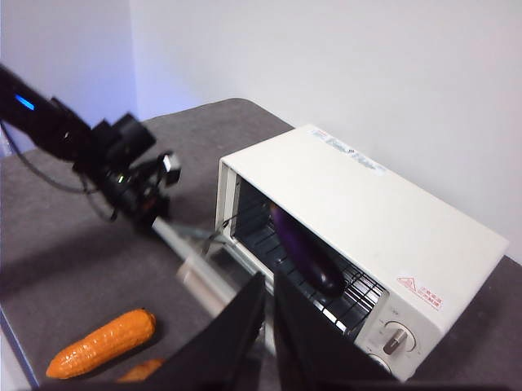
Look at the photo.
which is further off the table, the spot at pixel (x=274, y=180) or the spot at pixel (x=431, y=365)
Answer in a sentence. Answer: The one that's higher is the spot at pixel (x=274, y=180).
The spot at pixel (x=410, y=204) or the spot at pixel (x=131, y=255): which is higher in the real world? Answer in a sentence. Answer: Of the spot at pixel (x=410, y=204) and the spot at pixel (x=131, y=255), the spot at pixel (x=410, y=204) is higher.
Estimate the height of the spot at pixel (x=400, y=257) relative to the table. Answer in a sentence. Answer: Measured up from the table, the spot at pixel (x=400, y=257) is at 202mm.
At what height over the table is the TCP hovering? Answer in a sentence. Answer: The tool tip's height over the table is 411mm.
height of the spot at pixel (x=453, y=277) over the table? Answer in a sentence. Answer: The spot at pixel (x=453, y=277) is 202mm above the table.
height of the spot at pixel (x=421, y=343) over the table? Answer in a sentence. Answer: Relative to the table, the height of the spot at pixel (x=421, y=343) is 167mm.
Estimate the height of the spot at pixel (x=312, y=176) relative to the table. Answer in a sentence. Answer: Measured up from the table, the spot at pixel (x=312, y=176) is at 200mm.
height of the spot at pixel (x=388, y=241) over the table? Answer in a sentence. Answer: Measured up from the table, the spot at pixel (x=388, y=241) is at 202mm.
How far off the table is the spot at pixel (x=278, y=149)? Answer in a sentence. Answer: Relative to the table, the height of the spot at pixel (x=278, y=149) is 199mm.
